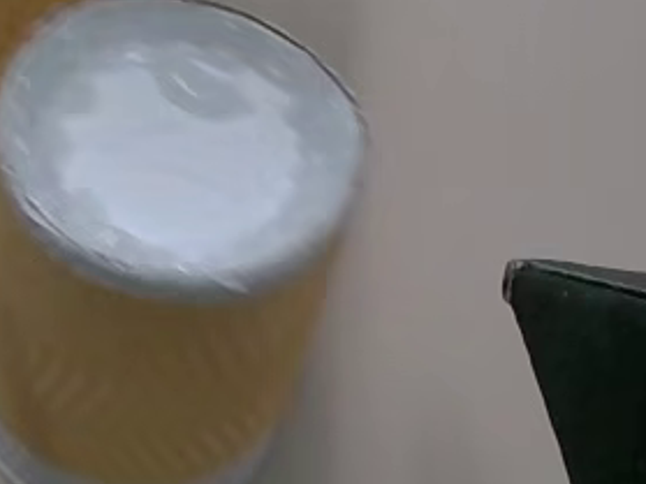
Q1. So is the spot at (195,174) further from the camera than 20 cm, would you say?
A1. no

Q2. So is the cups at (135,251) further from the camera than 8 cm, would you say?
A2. yes

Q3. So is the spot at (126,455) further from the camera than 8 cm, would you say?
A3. yes

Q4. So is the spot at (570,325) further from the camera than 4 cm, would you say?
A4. yes

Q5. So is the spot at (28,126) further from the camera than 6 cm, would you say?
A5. yes

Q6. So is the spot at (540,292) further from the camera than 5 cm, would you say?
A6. yes

